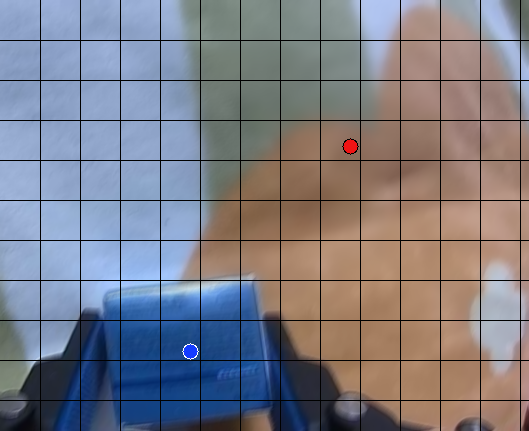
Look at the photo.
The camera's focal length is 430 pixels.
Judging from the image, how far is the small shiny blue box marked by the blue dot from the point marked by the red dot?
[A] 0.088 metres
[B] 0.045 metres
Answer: A
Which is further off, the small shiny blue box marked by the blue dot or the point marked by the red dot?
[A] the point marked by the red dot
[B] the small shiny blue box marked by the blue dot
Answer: A
